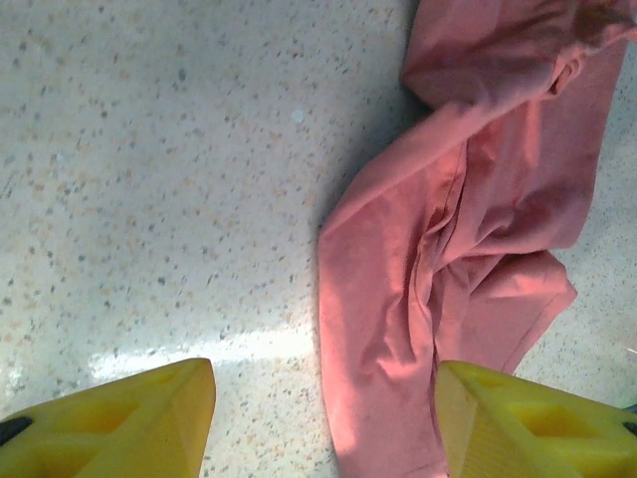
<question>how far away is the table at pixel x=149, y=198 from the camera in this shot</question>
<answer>193 mm</answer>
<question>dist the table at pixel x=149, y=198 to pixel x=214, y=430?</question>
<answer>141 mm</answer>
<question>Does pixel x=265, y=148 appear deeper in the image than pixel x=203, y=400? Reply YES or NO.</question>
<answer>YES</answer>
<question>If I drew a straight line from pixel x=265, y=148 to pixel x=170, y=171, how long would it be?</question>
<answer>51 mm</answer>
